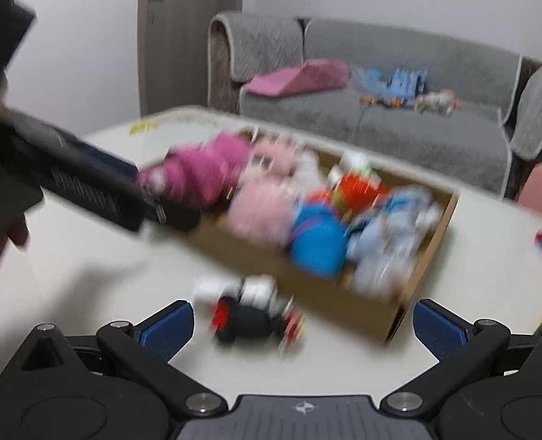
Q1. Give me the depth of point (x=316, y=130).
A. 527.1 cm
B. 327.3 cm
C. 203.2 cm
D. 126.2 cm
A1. D

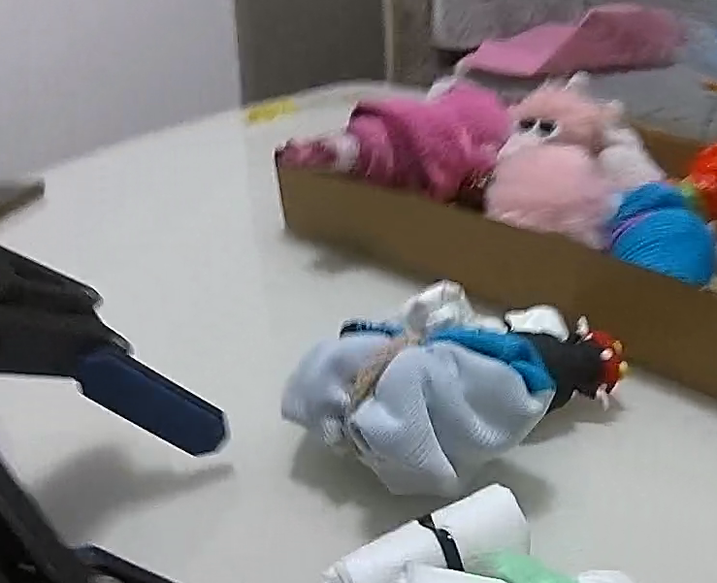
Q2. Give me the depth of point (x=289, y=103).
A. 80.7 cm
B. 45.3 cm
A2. A

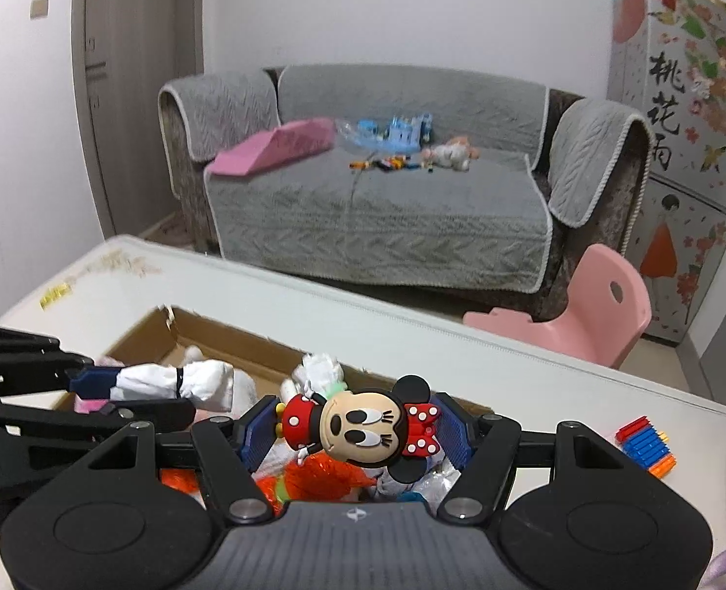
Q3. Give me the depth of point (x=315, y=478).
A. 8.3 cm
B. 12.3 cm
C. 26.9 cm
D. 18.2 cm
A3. D

